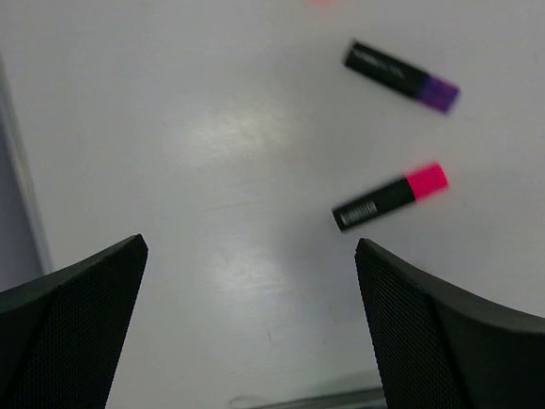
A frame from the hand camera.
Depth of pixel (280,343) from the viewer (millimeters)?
370 mm
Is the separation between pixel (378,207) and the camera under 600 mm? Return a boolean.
True
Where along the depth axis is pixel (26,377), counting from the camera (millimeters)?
76 mm
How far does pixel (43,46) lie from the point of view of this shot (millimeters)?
354 mm
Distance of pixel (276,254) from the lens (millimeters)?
361 mm
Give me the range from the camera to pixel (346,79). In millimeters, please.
341 mm
